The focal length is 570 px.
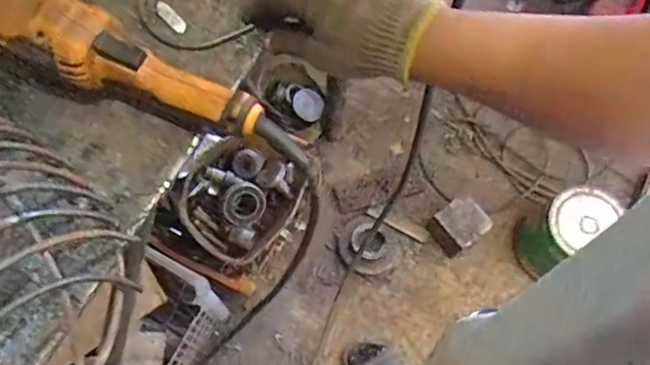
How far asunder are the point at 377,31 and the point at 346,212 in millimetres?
954

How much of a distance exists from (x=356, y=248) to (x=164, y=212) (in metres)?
0.430

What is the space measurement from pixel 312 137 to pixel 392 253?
0.346 meters

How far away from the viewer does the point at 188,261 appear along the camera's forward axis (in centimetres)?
117.7

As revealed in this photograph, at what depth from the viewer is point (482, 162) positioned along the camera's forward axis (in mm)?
1419

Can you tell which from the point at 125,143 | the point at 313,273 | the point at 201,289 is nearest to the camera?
the point at 125,143

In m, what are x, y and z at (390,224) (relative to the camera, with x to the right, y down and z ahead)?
(0.155, 0.098, 1.342)

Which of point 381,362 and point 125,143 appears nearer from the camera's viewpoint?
point 125,143

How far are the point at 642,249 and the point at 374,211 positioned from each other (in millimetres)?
1117

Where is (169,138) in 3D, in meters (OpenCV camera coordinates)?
(-0.122, -0.035, 0.446)

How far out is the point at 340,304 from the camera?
129.6cm

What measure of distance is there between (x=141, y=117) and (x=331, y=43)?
0.161 metres

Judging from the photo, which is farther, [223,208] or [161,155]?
[223,208]

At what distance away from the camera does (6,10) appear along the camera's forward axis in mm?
408

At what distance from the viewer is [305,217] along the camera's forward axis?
131.8cm

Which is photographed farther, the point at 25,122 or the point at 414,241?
the point at 414,241

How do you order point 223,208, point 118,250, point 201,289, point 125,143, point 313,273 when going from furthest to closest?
point 313,273 → point 223,208 → point 201,289 → point 125,143 → point 118,250

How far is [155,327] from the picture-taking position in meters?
1.075

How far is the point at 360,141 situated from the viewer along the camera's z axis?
1427 mm

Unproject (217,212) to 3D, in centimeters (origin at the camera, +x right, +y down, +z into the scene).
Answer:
(-22.1, 6.3, 116.9)

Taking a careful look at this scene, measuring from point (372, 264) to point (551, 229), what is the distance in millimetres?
394

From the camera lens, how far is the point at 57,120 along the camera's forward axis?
45.4cm

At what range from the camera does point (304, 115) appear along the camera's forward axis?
137.5cm
